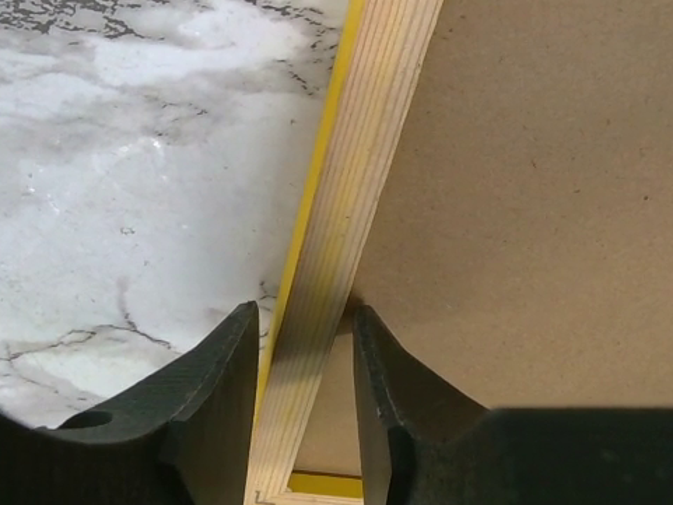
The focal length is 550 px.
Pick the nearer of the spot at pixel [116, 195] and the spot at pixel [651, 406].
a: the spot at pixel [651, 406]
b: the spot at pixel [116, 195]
b
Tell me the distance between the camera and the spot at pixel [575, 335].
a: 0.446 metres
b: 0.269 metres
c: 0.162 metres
c
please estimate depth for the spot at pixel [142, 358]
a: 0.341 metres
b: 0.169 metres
b
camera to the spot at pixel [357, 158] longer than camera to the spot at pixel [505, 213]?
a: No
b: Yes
a
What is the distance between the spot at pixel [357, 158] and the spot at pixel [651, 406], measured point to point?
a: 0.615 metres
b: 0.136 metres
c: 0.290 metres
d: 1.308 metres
b
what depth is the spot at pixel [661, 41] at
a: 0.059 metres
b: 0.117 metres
b
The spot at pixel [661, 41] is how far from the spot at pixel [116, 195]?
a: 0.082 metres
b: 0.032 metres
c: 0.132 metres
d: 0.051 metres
c
